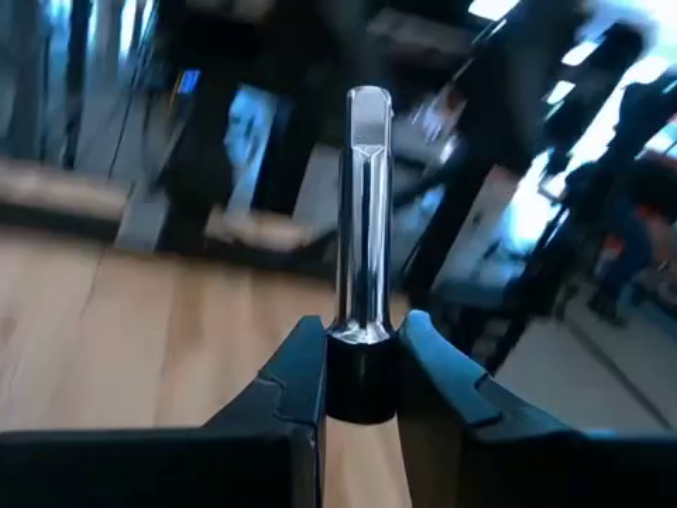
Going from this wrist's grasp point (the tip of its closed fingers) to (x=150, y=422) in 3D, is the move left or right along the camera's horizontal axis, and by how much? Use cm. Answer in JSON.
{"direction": "left", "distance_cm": 17.3}

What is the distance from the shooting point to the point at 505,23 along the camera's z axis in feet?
0.568

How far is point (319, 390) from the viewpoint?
6.9 cm

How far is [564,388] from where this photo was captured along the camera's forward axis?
2024 millimetres

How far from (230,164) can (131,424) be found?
324 millimetres

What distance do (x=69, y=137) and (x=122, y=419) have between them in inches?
93.95

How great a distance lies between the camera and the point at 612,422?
6.271ft

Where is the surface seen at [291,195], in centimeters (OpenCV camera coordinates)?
(-12.2, -15.0, 117.5)

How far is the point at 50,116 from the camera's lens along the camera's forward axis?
198.7 centimetres

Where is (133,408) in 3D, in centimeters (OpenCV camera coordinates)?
(-18.4, 13.8, 40.1)

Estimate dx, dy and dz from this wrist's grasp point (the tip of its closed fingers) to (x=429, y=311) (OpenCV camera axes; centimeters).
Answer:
(13.6, 7.0, 61.3)

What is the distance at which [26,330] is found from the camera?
43.3cm

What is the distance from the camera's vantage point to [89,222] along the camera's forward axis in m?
0.604

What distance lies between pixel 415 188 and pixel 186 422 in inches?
16.50

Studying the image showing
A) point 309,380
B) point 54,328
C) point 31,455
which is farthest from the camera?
point 54,328

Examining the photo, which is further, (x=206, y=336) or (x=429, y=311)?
(x=429, y=311)

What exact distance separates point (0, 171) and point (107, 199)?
15.3cm

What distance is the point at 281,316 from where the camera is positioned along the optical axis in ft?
1.926

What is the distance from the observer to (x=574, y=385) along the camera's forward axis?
2061 mm

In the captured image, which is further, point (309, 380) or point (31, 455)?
point (309, 380)

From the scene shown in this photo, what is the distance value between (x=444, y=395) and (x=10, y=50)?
2126 mm

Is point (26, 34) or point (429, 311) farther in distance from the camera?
point (26, 34)

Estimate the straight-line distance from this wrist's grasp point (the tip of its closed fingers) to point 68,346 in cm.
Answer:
42.9

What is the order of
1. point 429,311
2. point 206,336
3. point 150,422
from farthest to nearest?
point 429,311 > point 206,336 > point 150,422

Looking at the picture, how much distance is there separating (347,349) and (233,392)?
15.64 inches

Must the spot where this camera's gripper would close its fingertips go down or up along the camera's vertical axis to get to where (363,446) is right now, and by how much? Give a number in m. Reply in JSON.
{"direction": "down", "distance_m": 0.171}

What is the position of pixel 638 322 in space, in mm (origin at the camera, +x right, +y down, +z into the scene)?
(1910, 437, 2943)
